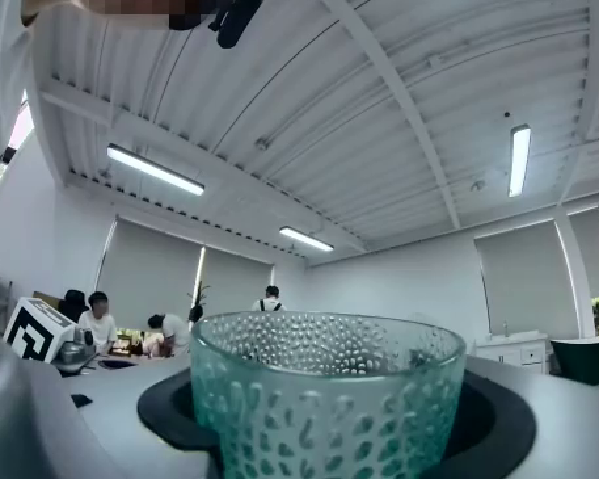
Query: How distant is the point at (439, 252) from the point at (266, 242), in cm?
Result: 356.0 centimetres.
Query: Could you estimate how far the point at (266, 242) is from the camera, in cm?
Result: 444.0 centimetres.
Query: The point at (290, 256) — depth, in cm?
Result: 503.7 centimetres.
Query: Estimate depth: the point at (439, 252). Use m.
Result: 3.028 metres.
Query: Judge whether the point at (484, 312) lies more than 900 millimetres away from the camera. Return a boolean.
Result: True
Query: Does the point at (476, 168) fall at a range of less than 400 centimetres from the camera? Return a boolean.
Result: True
